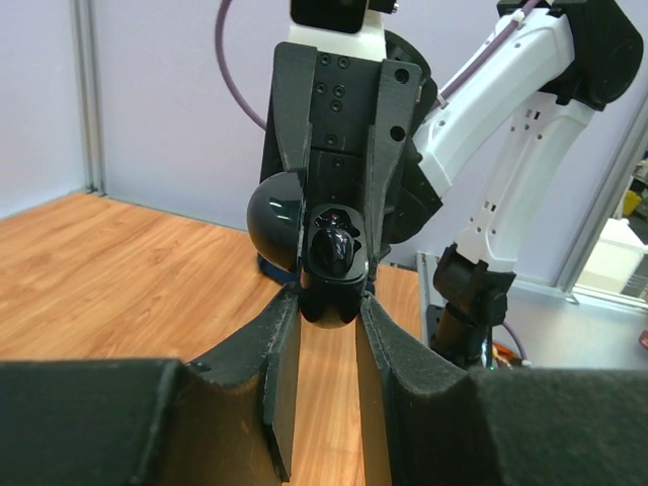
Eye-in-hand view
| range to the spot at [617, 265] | 165.0 cm |
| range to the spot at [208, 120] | 79.5 cm |
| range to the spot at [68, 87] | 76.2 cm |
